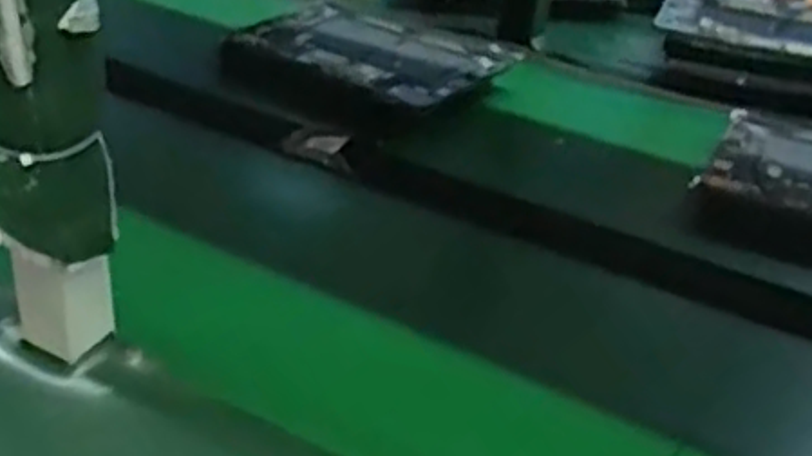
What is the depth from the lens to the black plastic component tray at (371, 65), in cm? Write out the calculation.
Edge pixels: (226, 36), (477, 94)
True size parallel to the image plane ≈ 27.2 cm
Apparent size = √((477 − 226)² + (94 − 36)²) = 258 px
Focal length ≈ 1010 px
Distance from the camera = focal length × true size ÷ apparent size = 1010 × 27.2 ÷ 258 = 106.5 cm
